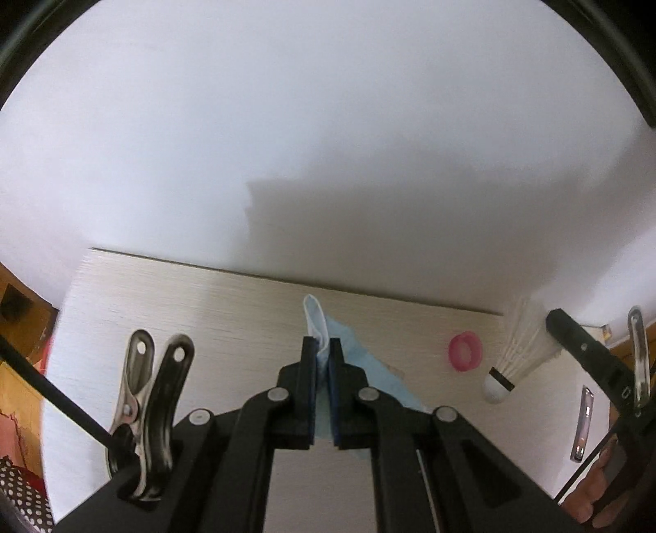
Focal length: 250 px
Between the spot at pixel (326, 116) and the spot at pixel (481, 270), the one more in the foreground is the spot at pixel (326, 116).
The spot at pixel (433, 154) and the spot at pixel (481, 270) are twenty-eight centimetres apart.
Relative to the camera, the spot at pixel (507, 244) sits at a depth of thirty-four centimetres.
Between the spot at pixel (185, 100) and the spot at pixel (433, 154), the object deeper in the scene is the spot at pixel (433, 154).
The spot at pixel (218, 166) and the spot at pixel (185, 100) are nine centimetres apart.
